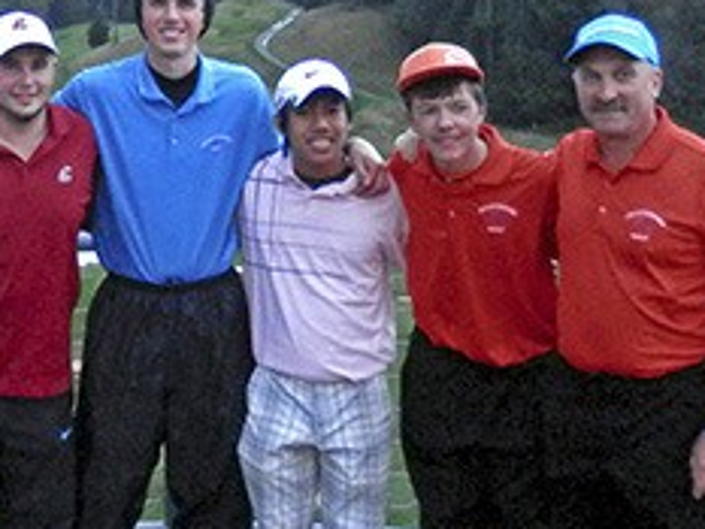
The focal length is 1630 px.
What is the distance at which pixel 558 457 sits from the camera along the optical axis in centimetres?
383

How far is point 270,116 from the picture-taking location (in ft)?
13.7

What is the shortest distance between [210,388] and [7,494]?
0.59 metres

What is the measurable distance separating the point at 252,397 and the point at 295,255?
15.7 inches

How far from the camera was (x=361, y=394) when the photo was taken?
4.13 metres

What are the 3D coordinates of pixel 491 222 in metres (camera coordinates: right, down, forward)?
(0.32, -0.10, 3.90)

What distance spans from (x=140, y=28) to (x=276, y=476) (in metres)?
1.18

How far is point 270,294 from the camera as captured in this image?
162 inches

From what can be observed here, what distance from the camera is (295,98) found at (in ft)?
13.1

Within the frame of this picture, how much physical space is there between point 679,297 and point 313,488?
1130 mm

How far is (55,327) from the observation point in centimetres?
402

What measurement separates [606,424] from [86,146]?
4.65ft

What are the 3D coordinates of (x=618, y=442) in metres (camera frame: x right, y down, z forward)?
(0.58, 0.40, 3.70)

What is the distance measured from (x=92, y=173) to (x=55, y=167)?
0.42 ft

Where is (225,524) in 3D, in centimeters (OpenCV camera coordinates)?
(-33, 69, 430)

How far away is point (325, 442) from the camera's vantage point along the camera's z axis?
414cm

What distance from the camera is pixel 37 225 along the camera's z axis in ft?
12.8

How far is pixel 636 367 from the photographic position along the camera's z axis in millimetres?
3643
